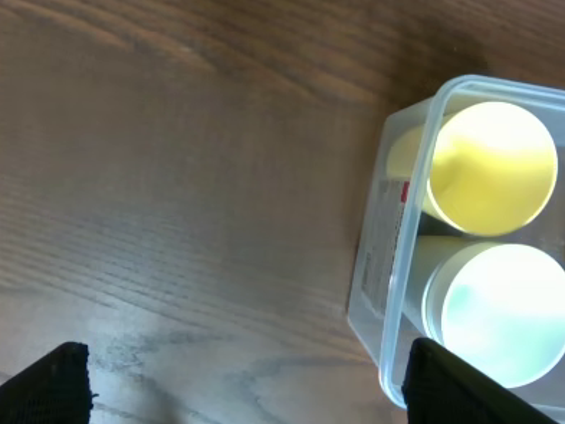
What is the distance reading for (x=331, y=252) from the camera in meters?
0.352

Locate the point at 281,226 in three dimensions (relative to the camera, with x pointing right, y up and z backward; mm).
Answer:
(-2, -10, -343)

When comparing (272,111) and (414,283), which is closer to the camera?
(414,283)

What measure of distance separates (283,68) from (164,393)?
0.825 ft

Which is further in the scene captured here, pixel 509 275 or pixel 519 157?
pixel 519 157

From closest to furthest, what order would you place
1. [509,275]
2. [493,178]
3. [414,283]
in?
[509,275] → [414,283] → [493,178]

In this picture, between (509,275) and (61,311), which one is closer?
(509,275)

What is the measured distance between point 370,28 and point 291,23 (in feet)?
0.190

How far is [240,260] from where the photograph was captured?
0.340 metres

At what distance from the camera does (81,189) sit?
0.313 meters

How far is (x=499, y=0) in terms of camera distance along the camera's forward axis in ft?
1.165

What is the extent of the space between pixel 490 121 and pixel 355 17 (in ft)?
0.405

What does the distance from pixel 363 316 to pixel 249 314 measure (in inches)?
3.26

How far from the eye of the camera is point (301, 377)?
359 mm

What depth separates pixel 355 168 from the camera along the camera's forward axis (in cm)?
34.9

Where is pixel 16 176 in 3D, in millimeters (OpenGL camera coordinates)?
(-183, 25, -304)

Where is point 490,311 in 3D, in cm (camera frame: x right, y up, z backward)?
(11.1, -5.3, -26.3)

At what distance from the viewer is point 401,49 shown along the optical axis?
0.345 meters

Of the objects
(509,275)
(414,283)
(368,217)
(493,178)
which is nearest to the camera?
(509,275)

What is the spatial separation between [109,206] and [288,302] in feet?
0.482

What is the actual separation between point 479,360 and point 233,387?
0.572 ft

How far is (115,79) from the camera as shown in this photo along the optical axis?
31.0cm

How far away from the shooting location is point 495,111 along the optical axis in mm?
270
